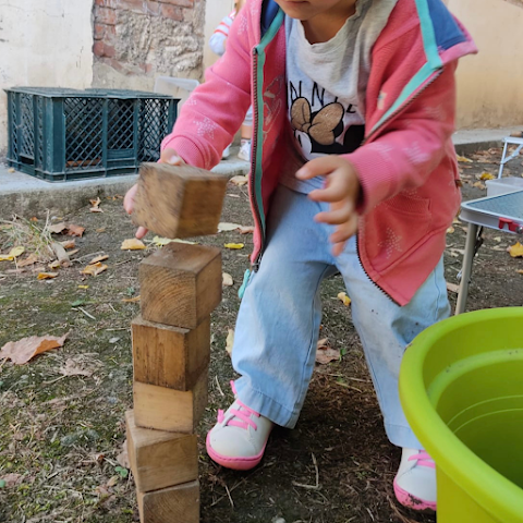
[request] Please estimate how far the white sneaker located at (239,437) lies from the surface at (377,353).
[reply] 25 cm
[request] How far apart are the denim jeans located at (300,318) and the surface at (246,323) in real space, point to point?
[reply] I'd say 10 cm.
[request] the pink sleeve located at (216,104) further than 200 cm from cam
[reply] No.
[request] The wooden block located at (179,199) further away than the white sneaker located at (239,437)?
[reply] No.
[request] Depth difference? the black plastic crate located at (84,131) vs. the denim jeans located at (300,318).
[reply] My estimate is 127 cm.
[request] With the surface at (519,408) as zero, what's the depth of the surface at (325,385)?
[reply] By about 46 cm.
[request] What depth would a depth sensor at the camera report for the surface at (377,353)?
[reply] Close to 142 cm.
